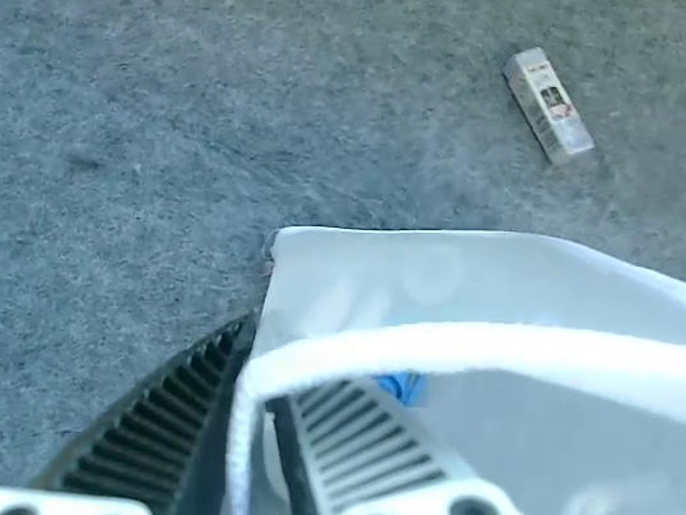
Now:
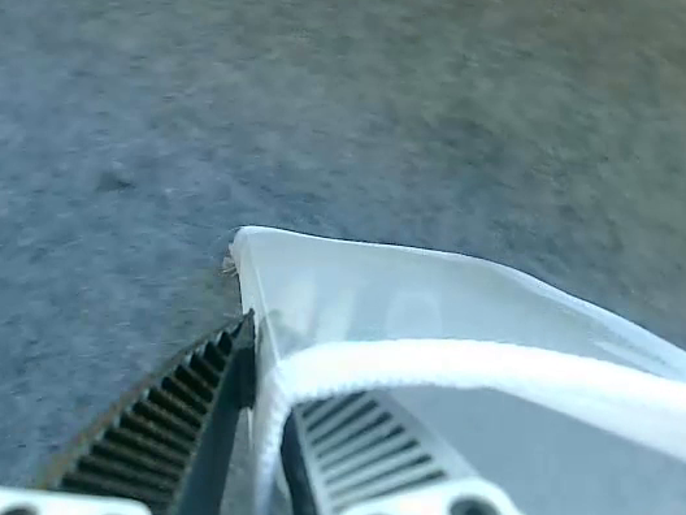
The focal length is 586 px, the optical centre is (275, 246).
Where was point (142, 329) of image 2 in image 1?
[131, 310]
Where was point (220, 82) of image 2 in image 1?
[175, 42]
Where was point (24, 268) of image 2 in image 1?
[6, 263]
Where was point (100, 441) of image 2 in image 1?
on the gripper
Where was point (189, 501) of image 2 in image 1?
on the gripper
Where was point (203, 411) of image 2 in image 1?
on the gripper
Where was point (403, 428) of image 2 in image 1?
on the gripper
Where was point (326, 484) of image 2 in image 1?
on the gripper
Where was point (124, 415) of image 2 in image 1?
on the gripper
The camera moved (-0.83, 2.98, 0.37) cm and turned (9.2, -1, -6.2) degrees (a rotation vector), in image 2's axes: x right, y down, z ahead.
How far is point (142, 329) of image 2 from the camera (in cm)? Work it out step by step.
In image 1: (131, 310)
Lens distortion: small
Corrected for the turn = (131, 310) rotated by (-9.2, 1, 6.2) degrees = (126, 391)
Disparity in y = 391 − 329 = 62 px
Pixels from centre = 391 − 246 = 145 px
Depth = (focal length × move down − pixels from centre × move ahead) ÷ disparity = (586 × 2.98 − 145 × 0.37) ÷ 62 = (1746.28 − 53.65) ÷ 62 = 1692.63 ÷ 62 = 27.3 cm
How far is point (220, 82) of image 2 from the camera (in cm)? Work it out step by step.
In image 1: (175, 42)
Lens distortion: small
Corrected for the turn = (175, 42) rotated by (-9.2, 1, 6.2) degrees = (206, 134)
Disparity in y = 134 − 82 = 52 px
Pixels from centre = 134 − 246 = -112 px
Depth = (focal length × move down − pixels from centre × move ahead) ÷ disparity = (586 × 2.98 − (-112) × 0.37) ÷ 52 = (1746.28 − (-41.44)) ÷ 52 = 1787.72 ÷ 52 = 34.4 cm
